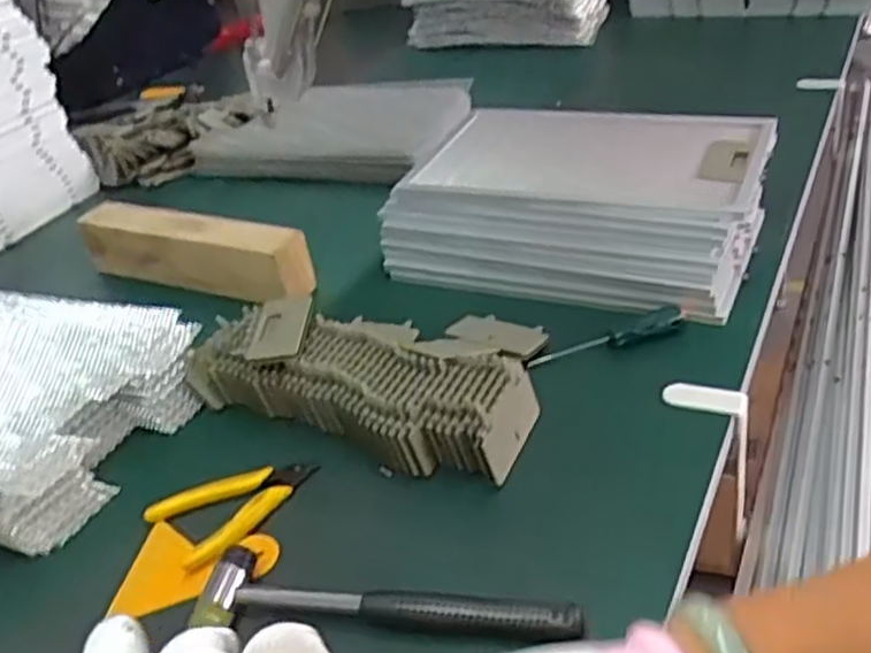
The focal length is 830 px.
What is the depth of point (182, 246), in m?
0.857
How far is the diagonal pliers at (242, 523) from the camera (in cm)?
59.8
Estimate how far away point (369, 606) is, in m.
0.499
